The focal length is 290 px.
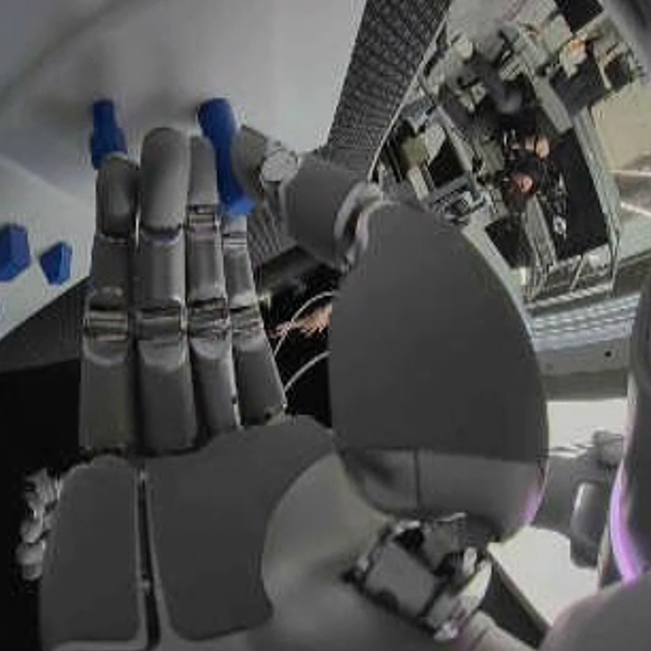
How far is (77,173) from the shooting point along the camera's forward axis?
9.0 cm

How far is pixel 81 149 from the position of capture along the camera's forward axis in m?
0.080

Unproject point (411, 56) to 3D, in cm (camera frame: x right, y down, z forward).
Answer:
(6.8, -15.2, 16.4)

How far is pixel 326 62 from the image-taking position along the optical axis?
4.91 inches

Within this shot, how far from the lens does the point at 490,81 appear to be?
1.693 meters

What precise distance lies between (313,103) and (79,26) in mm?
138

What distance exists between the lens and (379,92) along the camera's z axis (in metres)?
0.191

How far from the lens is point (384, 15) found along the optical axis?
0.114m

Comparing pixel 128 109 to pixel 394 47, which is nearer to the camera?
pixel 128 109

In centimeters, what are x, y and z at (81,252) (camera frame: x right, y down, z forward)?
(-16.9, -3.4, 15.0)

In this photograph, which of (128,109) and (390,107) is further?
(390,107)

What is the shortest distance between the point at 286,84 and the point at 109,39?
0.093 metres

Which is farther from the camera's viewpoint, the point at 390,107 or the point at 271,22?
the point at 390,107

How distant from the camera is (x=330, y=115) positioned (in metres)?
0.181

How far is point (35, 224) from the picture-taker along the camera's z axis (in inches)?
3.73

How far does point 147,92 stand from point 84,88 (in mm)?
26

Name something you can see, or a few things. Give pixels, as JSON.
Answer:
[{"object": "small blue peg", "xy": [224, 152]}]

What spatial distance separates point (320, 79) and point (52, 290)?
250 mm
